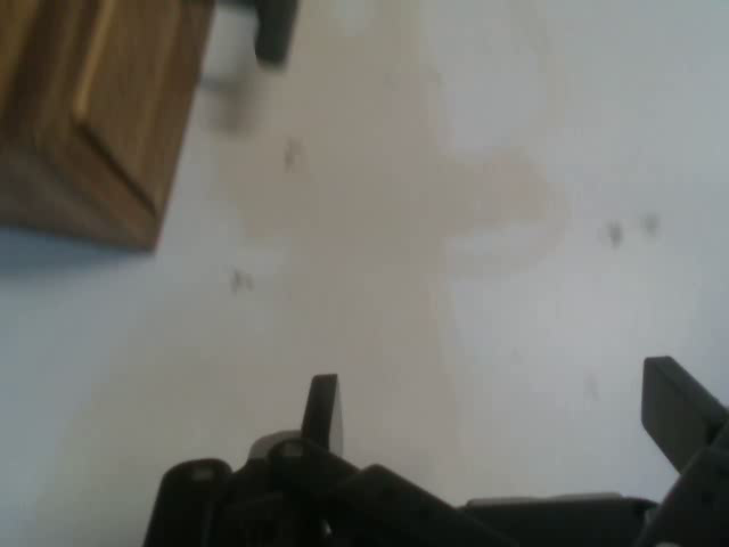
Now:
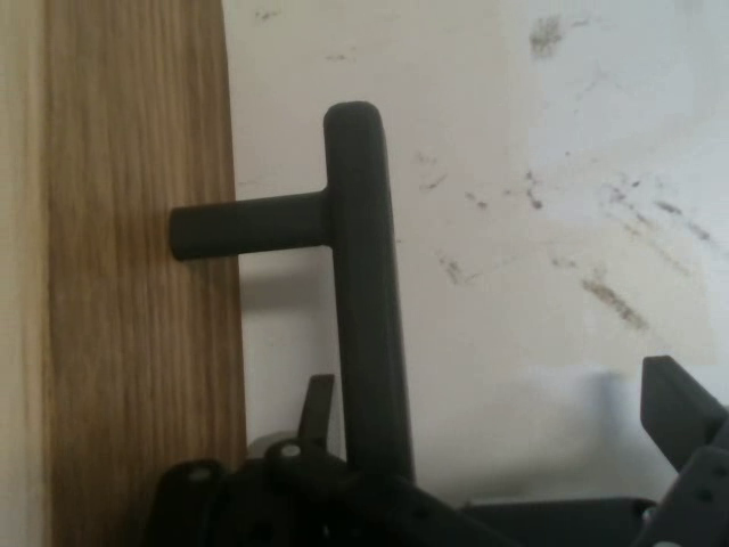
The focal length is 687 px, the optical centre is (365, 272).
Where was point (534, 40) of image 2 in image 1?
out of view
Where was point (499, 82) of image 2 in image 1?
out of view
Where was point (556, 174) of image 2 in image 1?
out of view
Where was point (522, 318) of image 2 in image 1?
out of view
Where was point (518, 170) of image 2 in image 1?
out of view
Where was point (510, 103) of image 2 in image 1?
out of view
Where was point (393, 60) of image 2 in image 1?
out of view
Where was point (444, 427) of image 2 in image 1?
out of view
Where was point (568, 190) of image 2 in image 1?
out of view
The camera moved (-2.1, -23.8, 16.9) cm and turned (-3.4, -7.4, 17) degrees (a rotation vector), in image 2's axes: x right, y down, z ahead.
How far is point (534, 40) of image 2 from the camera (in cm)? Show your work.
Match in image 1: out of view, so can't triangulate
Depth: about 23.7 cm
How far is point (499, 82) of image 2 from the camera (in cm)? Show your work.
Match in image 1: out of view, so can't triangulate
Depth: about 23.7 cm
